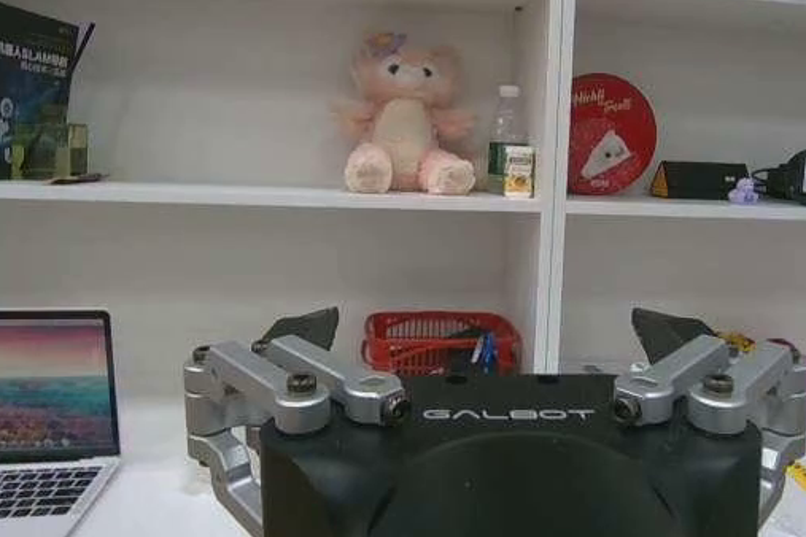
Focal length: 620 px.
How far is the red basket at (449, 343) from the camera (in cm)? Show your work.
Actual size ≈ 25.5 cm
Edges: (363, 343), (520, 343)
Size in the image = 520 - 363 = 157 px
Depth = focal length × actual size / size in the image = 620 × 25.5 / 157 = 100.7 cm
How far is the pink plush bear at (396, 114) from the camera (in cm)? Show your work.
Actual size ≈ 21.6 cm
Edges: (339, 114), (469, 114)
Size in the image = 469 - 339 = 130 px
Depth = focal length × actual size / size in the image = 620 × 21.6 / 130 = 103.0 cm
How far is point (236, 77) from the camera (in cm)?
109.4
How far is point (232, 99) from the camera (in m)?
1.095
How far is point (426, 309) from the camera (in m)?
1.161
